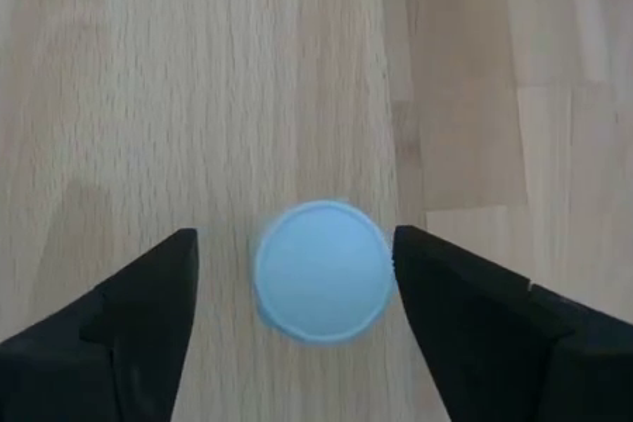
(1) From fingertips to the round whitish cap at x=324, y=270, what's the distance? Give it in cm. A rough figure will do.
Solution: 3 cm
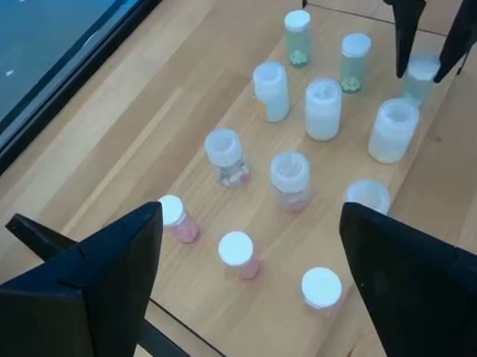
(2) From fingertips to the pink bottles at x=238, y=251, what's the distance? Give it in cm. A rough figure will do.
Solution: 16 cm
